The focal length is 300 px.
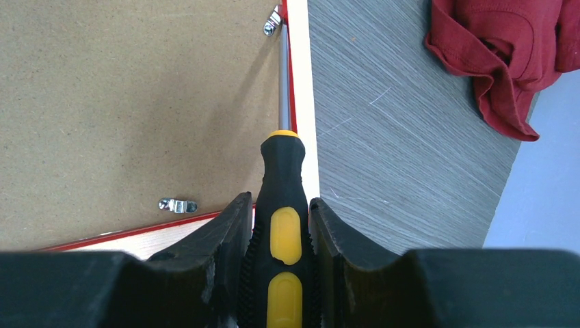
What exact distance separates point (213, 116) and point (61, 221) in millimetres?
104

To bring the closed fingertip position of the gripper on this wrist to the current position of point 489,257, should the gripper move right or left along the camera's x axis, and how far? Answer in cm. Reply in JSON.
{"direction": "right", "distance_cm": 2.6}

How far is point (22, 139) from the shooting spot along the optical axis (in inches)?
5.84

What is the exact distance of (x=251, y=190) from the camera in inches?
8.43

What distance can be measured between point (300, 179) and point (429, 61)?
8.82 inches

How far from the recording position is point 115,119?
0.543 ft

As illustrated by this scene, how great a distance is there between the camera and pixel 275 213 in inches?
4.68

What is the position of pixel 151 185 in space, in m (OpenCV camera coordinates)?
(-0.082, 0.011, 0.180)

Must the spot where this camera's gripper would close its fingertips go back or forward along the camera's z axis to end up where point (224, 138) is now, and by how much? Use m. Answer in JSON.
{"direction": "forward", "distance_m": 0.047}

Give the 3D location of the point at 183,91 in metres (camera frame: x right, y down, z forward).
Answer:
(-0.063, -0.046, 0.180)

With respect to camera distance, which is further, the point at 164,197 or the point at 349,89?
the point at 349,89

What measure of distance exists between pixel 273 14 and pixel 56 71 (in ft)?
0.433

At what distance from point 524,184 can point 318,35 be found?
0.332 meters

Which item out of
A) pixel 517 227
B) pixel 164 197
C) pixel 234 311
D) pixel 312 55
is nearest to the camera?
pixel 234 311

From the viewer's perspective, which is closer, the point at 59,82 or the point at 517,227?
the point at 59,82

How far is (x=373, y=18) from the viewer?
24.7cm

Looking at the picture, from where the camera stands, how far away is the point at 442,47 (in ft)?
0.856

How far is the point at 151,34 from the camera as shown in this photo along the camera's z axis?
16.8 cm

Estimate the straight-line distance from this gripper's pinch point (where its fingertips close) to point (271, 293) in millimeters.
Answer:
56

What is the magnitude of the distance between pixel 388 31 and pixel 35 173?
0.271 metres

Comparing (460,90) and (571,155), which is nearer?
(460,90)

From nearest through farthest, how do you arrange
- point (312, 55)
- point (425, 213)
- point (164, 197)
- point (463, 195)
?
point (164, 197) → point (312, 55) → point (425, 213) → point (463, 195)

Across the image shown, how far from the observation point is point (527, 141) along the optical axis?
35.2 cm

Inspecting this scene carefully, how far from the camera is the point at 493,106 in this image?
12.17 inches

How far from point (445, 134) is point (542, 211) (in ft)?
0.537

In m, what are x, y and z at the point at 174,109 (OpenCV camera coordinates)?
(-0.068, -0.035, 0.179)

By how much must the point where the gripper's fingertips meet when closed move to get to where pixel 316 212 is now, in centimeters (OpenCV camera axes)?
(1.5, 0.0, -2.8)
